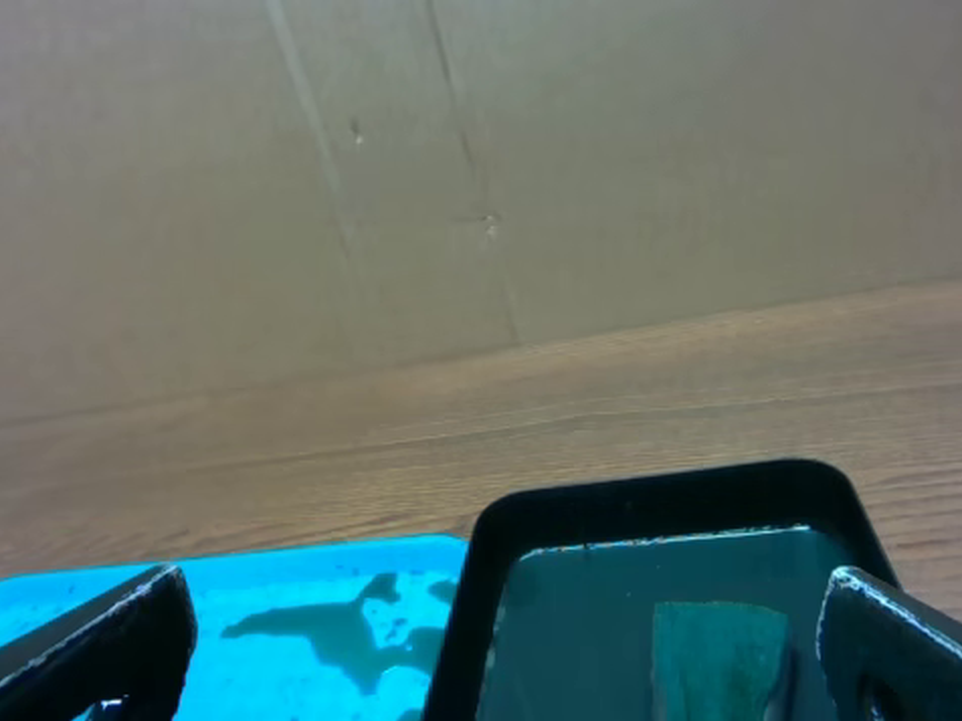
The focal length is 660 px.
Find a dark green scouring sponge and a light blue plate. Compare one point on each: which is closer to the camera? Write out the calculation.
Dark green scouring sponge: pixel (722, 655), depth ≈ 25.3 cm
Light blue plate: pixel (322, 616), depth ≈ 37.3 cm
Compare the depths: 25.3 < 37.3
Closer: dark green scouring sponge
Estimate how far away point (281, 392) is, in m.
0.720
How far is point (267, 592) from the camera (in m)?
0.406
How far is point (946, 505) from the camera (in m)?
0.334
